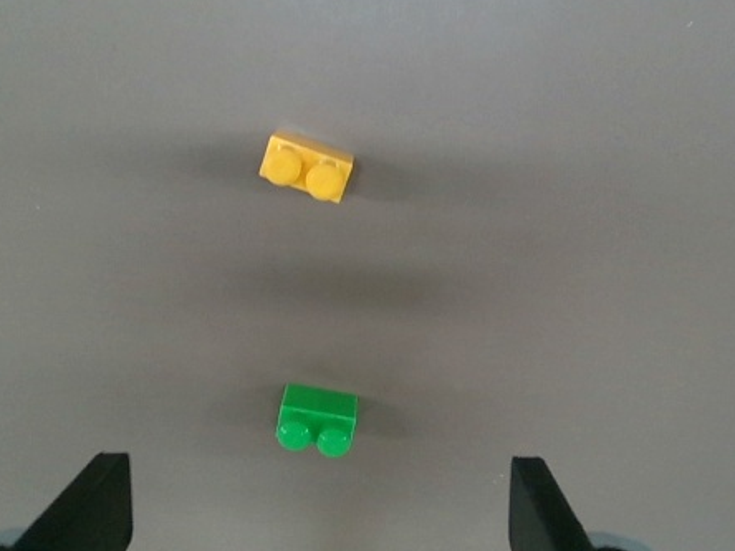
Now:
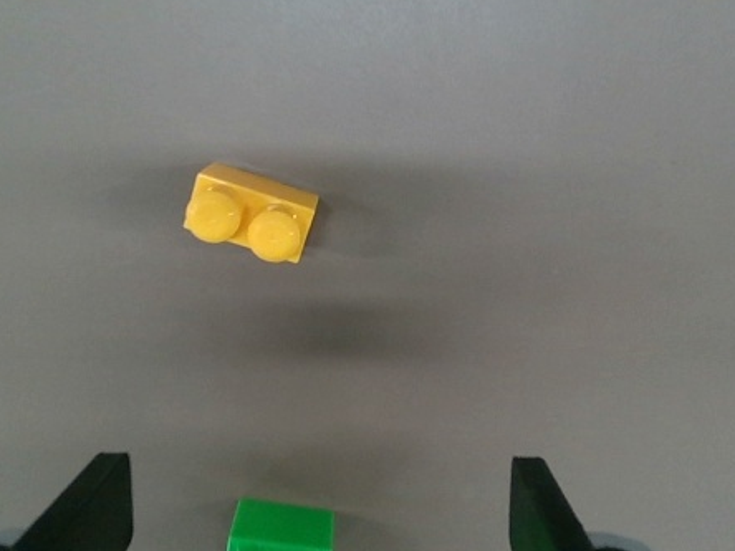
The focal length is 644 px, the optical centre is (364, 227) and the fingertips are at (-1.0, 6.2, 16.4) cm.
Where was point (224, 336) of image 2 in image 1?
[281, 258]
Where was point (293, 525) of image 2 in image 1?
[328, 402]
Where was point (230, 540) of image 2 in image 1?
[282, 407]
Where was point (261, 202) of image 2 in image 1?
[314, 158]
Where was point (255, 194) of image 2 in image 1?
[310, 152]
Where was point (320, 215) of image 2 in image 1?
[355, 169]
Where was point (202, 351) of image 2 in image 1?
[264, 269]
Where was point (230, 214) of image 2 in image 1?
[294, 165]
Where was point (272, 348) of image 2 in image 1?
[314, 270]
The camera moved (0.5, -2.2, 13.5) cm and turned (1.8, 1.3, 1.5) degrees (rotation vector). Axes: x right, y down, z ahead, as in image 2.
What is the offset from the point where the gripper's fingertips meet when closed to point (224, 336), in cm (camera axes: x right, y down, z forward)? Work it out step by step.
In image 1: (281, 258)
Lens distortion: small
Corrected for the turn = (281, 258) rotated by (-1.8, -1.3, -1.5) degrees = (267, 281)
Parallax in y = 281 - 336 = -55 px
Pixels from centre = 281 - 227 = 54 px
Depth = (focal length * move down - pixels from centre * move ahead) / parallax = (644 * (-2.2) - 54 * 13.5) / (-55) = (-1416.8 - 729) / (-55) = -2145.8 / (-55) = 39.0 cm
Right of the camera = (x - centre x) * depth / focal length = (224 - 364) * 39.0 / 644 = -8.5 cm
Down from the camera = (y - centre y) * depth / focal length = (336 - 227) * 39.0 / 644 = 6.6 cm
From the fingertips = (right, down, depth) - fingertips = (-8.5, 6.6, 39.0) - (-1.0, 6.2, 16.4) = (-7.5, 0.4, 22.6) cm
Between the fingers? no
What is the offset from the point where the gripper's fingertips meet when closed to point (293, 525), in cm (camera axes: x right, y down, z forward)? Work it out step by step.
In image 1: (328, 402)
Lens distortion: small
Corrected for the turn = (328, 402) rotated by (-1.8, -1.3, -1.5) degrees = (318, 425)
Parallax in y = 425 - 525 = -100 px
Pixels from centre = 425 - 227 = 198 px
Depth = (focal length * move down - pixels from centre * move ahead) / parallax = (644 * (-2.2) - 198 * 13.5) / (-100) = (-1416.8 - 2673) / (-100) = -4089.8 / (-100) = 40.9 cm
Right of the camera ≈ -4.5 cm
Down from the camera ≈ 19.1 cm
From the fingertips = (right, down, depth) - fingertips = (-4.5, 19.1, 40.9) - (-1.0, 6.2, 16.4) = (-3.5, 12.9, 24.5) cm
Between the fingers? no
